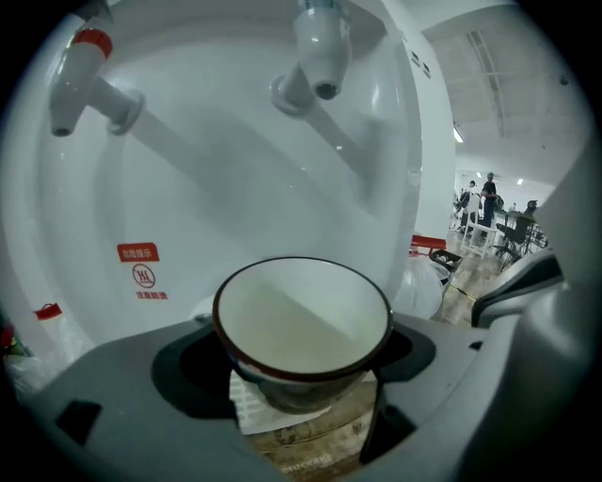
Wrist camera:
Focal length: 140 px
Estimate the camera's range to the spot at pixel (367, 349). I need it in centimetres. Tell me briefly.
Somewhere near 5.8 cm.
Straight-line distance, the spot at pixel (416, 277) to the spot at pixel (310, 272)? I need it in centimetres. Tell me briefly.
About 32.7 cm, straight-line.
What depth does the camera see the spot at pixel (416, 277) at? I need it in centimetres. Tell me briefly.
Close to 28.0 cm.
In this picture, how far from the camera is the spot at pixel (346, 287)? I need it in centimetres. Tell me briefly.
It's 9.7 cm away.
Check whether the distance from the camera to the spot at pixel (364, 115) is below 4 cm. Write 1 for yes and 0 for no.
0
